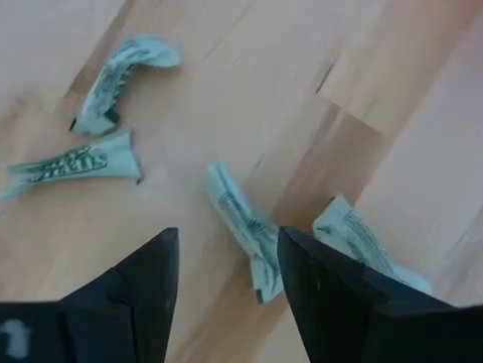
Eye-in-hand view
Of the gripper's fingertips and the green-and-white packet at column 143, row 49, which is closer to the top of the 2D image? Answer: The green-and-white packet at column 143, row 49
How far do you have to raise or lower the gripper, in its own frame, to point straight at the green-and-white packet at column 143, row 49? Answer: 0.062 meters up
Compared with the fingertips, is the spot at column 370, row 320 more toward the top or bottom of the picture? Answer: Bottom
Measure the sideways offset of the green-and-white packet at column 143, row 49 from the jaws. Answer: 0.035 meters left
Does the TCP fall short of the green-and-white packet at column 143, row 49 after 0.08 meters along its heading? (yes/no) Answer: No
